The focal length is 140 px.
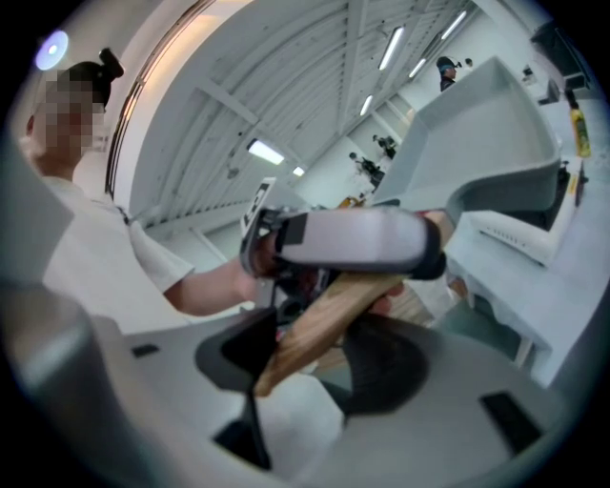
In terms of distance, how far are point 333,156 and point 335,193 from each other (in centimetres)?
148.1

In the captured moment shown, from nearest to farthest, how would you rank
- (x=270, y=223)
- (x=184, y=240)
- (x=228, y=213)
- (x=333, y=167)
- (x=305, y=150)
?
1. (x=270, y=223)
2. (x=184, y=240)
3. (x=228, y=213)
4. (x=305, y=150)
5. (x=333, y=167)

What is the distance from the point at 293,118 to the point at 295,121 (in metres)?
0.17

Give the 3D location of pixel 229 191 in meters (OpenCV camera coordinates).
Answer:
(-1.663, -1.034, 2.693)

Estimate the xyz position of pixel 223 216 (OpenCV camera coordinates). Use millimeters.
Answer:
(-1855, -514, 2836)

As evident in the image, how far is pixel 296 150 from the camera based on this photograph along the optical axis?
359.6 centimetres

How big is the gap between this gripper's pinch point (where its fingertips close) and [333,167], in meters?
6.14

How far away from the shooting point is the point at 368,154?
4.92m

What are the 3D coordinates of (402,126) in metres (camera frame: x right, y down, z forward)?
(3.803, -4.617, 4.241)

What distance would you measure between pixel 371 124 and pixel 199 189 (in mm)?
6209

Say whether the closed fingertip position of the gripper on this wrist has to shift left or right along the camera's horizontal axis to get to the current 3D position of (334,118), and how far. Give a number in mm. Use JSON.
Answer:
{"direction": "right", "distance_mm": 767}

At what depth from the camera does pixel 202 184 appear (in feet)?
6.11

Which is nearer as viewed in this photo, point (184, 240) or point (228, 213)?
point (184, 240)

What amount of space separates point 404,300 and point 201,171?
3.05 meters

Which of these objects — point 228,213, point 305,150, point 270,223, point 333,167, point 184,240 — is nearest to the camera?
point 270,223

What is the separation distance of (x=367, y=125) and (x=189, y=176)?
616.0 centimetres

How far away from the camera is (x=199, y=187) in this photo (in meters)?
1.85

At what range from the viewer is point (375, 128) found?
4490mm

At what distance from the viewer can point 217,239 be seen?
9.546ft

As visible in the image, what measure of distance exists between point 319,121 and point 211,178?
9.857ft

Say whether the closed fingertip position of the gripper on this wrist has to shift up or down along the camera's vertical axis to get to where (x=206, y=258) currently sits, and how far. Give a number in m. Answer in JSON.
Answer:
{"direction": "down", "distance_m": 0.274}

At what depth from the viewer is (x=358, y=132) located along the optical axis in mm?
4695

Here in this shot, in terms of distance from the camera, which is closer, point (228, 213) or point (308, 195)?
point (228, 213)

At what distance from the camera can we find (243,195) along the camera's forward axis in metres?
3.45

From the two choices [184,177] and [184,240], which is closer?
[184,177]

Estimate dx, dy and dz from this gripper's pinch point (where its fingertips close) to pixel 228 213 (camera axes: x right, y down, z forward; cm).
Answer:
(-183.2, -65.8, 289.5)

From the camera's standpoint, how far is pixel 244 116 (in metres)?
1.20
